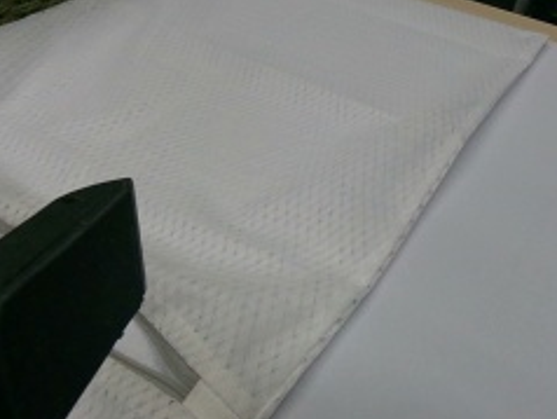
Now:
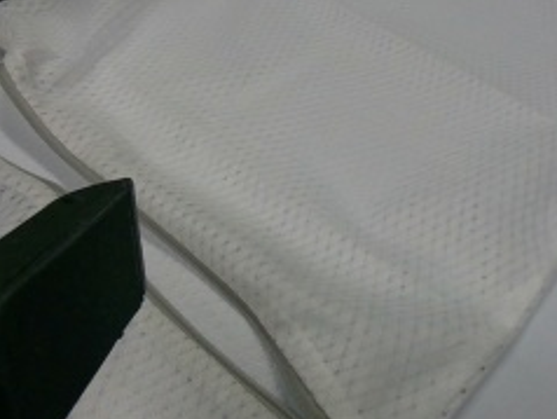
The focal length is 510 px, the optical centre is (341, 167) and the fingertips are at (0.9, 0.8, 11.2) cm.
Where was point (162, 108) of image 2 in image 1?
[47, 148]
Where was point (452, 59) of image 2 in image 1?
[316, 80]
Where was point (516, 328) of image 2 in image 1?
[368, 285]
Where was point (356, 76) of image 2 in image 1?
[230, 102]
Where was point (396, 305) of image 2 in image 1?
[261, 279]
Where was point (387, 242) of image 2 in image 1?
[256, 232]
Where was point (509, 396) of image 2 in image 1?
[362, 339]
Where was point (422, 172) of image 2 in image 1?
[287, 173]
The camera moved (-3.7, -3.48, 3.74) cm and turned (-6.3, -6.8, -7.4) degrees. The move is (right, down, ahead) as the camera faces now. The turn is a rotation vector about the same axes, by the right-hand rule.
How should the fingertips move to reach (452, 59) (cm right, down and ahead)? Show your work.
In image 1: (316, 80)
Lens distortion: small
Without the rotation = (316, 80) rotated by (6.3, 6.8, 7.4) degrees = (392, 22)
Shift in x = 392 - 452 = -60 px
Pixels from centre = 392 - 341 = 51 px
Depth = (focal length * move right - pixels from centre * move ahead) / shift = (510 * (-3.7) - 51 * 3.74) / (-60) = (-1887 - 190.74) / (-60) = -2077.74 / (-60) = 34.6 cm
Right of the camera = (x - centre x) * depth / focal length = (452 - 341) * 34.6 / 510 = 7.5 cm
Down from the camera = (y - centre y) * depth / focal length = (59 - 167) * 34.6 / 510 = -7.3 cm
Offset = (right, down, depth) - fingertips = (7.5, -7.3, 34.6) - (0.9, 0.8, 11.2) = (6.6, -8.1, 23.4) cm
Would closing now pinch that exact spot? no
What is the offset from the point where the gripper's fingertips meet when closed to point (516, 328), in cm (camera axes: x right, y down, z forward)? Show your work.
In image 1: (368, 285)
Lens distortion: small
Without the rotation = (368, 285) rotated by (6.3, 6.8, 7.4) degrees = (416, 235)
Shift in x = 416 - 516 = -100 px
Pixels from centre = 416 - 341 = 75 px
Depth = (focal length * move right - pixels from centre * move ahead) / shift = (510 * (-3.7) - 75 * 3.74) / (-100) = (-1887 - 280.5) / (-100) = -2167.5 / (-100) = 21.7 cm
Right of the camera = (x - centre x) * depth / focal length = (516 - 341) * 21.7 / 510 = 7.4 cm
Down from the camera = (y - centre y) * depth / focal length = (328 - 167) * 21.7 / 510 = 6.9 cm
Offset = (right, down, depth) - fingertips = (7.4, 6.9, 21.7) - (0.9, 0.8, 11.2) = (6.5, 6.1, 10.5) cm
Would closing now pinch that exact spot? no
